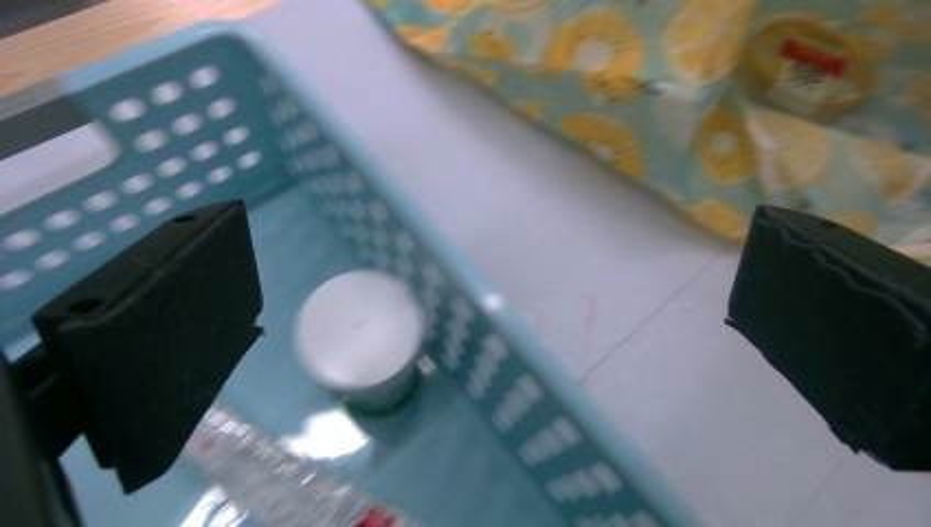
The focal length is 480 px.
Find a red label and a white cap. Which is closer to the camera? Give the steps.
Red label: pixel (813, 58), depth ≈ 27.7 cm
White cap: pixel (356, 334), depth ≈ 15.3 cm
Comparison: 15.3 < 27.7
Answer: white cap
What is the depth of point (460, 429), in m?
0.192
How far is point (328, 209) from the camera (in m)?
0.215
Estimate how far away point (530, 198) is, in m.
0.249
